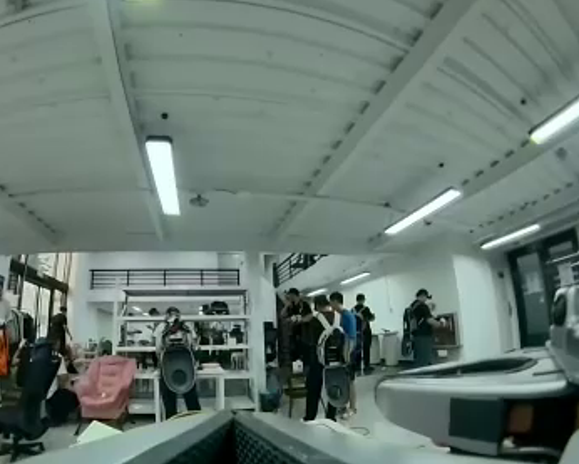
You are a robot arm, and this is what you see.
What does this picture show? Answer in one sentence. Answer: It shows a wide-angle view of a bright indoor workspace with a white ribbed ceiling, long lights, shelves, chairs and several people standing around, some wearing backpack-like gear.
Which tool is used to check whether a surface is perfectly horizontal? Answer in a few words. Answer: A spirit level
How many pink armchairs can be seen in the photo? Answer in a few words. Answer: One pink armchair
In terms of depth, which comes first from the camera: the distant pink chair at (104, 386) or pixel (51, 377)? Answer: pixel (51, 377)
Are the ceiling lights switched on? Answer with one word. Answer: Yes
